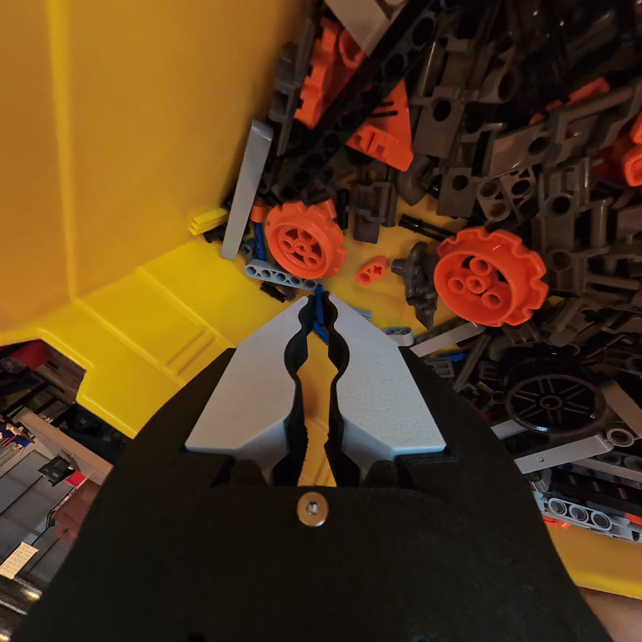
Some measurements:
Between the surface at [27, 373] and the surface at [119, 268], the lens is nearest to the surface at [119, 268].
Depth-wise, of the surface at [251, 7] and the surface at [337, 313], the nearer is the surface at [251, 7].
The surface at [422, 106] and the surface at [373, 12] differ in depth, and the closer of them is the surface at [373, 12].
